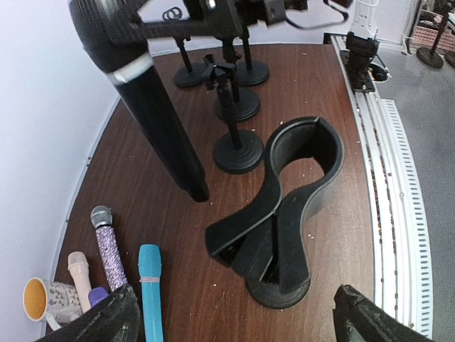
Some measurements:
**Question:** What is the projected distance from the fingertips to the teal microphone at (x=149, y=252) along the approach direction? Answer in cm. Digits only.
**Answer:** 25.1

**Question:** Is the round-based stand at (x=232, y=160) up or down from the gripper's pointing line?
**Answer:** down

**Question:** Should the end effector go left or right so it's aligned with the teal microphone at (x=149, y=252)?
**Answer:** left

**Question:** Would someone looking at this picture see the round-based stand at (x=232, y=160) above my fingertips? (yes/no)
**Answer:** Yes.

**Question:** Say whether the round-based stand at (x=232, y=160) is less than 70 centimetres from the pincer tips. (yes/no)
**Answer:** Yes.

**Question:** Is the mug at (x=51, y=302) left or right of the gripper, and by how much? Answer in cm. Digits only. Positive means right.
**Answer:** -33.8

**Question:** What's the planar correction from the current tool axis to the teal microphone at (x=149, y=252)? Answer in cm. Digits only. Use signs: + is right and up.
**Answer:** -15.8, -20.5

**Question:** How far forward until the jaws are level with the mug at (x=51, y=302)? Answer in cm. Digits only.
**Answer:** 12.4

